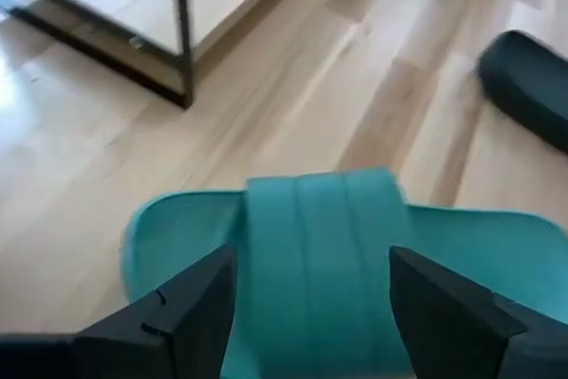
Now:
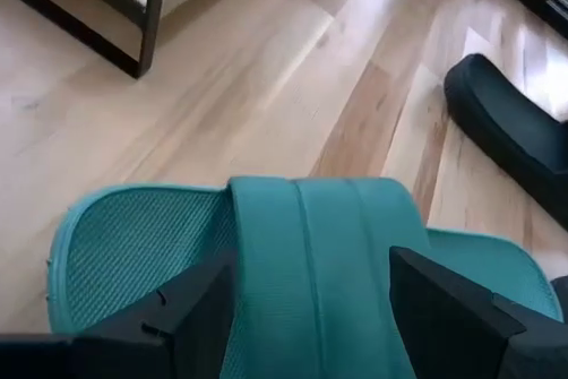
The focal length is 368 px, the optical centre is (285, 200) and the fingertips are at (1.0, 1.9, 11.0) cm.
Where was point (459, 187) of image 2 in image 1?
[495, 165]
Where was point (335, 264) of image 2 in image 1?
[328, 249]
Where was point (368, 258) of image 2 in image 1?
[355, 241]
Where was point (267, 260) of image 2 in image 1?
[271, 254]
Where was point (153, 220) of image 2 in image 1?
[194, 218]
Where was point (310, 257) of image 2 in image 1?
[306, 246]
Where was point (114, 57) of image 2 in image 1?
[168, 95]
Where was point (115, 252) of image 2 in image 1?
[168, 242]
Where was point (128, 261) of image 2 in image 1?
[177, 248]
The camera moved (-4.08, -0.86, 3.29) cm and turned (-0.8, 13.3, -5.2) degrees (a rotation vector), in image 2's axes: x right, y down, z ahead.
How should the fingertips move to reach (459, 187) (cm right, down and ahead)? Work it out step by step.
Same point in image 1: (495, 165)
Lens distortion: small
Corrected for the turn = (495, 165) rotated by (0.8, -13.3, 5.2) degrees = (396, 177)
Shift in x = 396 - 459 = -63 px
Pixels from centre = 396 - 285 = 111 px
Depth = (focal length · move right - pixels from centre · move ahead) / shift = (368 · (-4.08) - 111 · 3.29) / (-63) = (-1501.44 - 365.19) / (-63) = -1866.63 / (-63) = 29.6 cm
Right of the camera ≈ 14.1 cm
Down from the camera ≈ -1.0 cm
Offset = (right, down, depth) - fingertips = (14.1, -1.0, 29.6) - (1.0, 1.9, 11.0) = (13.1, -2.9, 18.6) cm
Would the fingertips close on that exact spot? no
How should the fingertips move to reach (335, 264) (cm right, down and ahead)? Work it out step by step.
Same point in image 1: (328, 249)
Lens distortion: small
Corrected for the turn = (328, 249) rotated by (0.8, -13.3, 5.2) degrees = (238, 244)
Shift in x = 238 - 335 = -97 px
Pixels from centre = 238 - 285 = -47 px
Depth = (focal length · move right - pixels from centre · move ahead) / shift = (368 · (-4.08) - (-47) · 3.29) / (-97) = (-1501.44 - (-154.63)) / (-97) = -1346.81 / (-97) = 13.9 cm
Right of the camera = (x - centre x) · depth / focal length = (335 - 285) · 13.9 / 368 = 1.9 cm
Down from the camera = (y - centre y) · depth / focal length = (264 - 200) · 13.9 / 368 = 2.4 cm
Offset = (right, down, depth) - fingertips = (1.9, 2.4, 13.9) - (1.0, 1.9, 11.0) = (0.9, 0.5, 2.9) cm
Would the fingertips close on that exact spot? no
